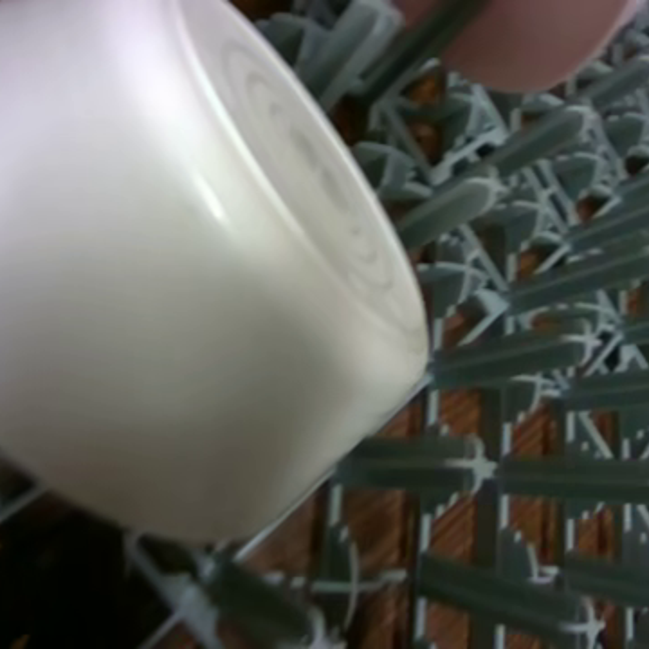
How far is the pink bowl at (527,44) from my fingertips? 5.6 inches.
In the tool frame, what's the up-or-down component of the offset to the small white bowl at (127,258) from the tool axis? Up by 1.8 inches.
How far must the arm move sideways so the gripper is aligned with the small white bowl at (127,258)? Left by 1.5 inches.
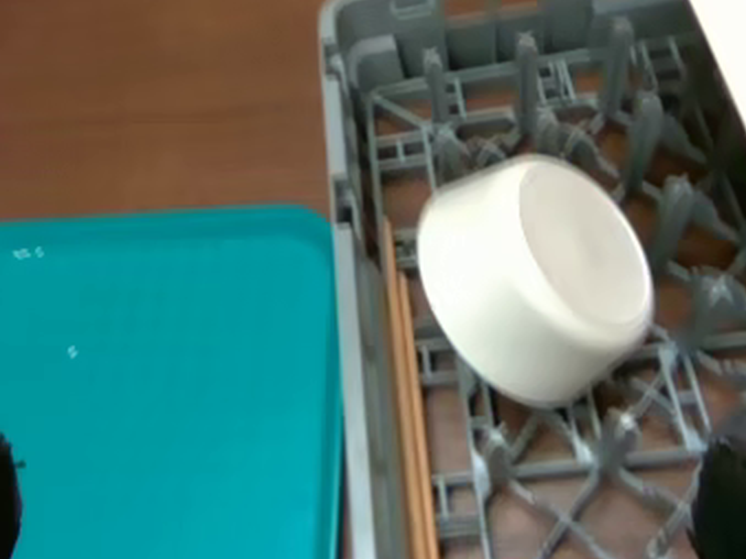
How far is the small white bowl at (533,269) from my fingertips? 8.4 inches.
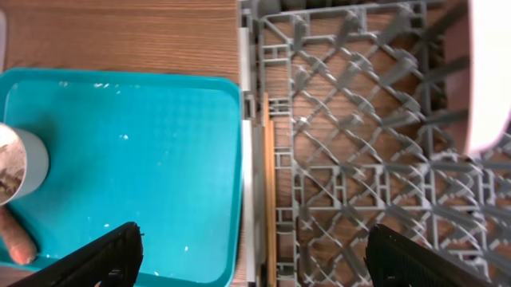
How far is the small white bowl at (34,156) from my fingertips? 16.5 inches.
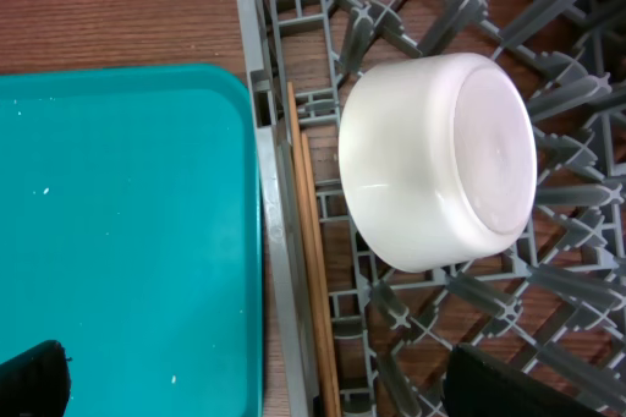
How far is the small white bowl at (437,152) from my fingertips? 4.8 inches.
